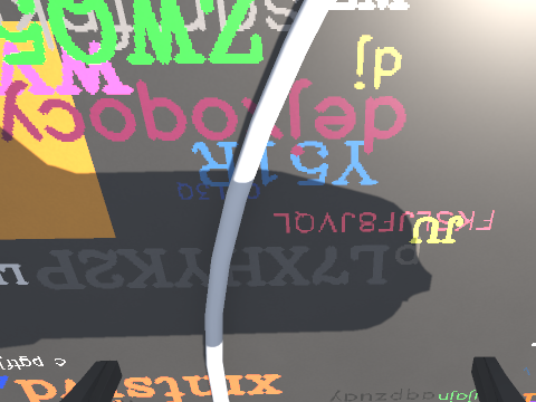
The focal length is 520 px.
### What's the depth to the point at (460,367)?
about 0.171 m

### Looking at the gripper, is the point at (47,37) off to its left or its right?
left

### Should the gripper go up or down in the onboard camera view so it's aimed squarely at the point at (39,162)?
up

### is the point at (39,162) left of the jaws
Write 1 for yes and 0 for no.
1

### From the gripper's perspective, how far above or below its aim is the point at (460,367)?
0.036 m down

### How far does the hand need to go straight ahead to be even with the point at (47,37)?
about 0.020 m

